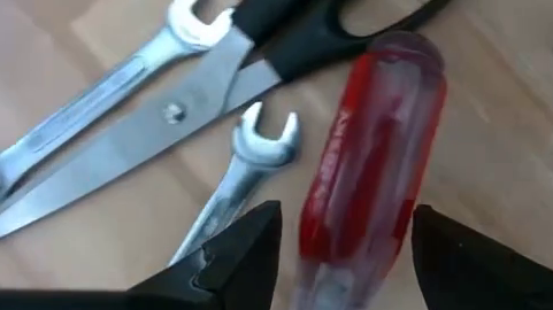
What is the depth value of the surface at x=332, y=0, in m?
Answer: 0.117 m
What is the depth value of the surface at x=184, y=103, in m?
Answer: 0.131 m
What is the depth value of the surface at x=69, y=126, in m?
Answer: 0.135 m
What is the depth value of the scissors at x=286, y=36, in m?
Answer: 0.121 m
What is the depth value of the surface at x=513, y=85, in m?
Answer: 0.114 m
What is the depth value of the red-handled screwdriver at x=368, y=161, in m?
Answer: 0.096 m
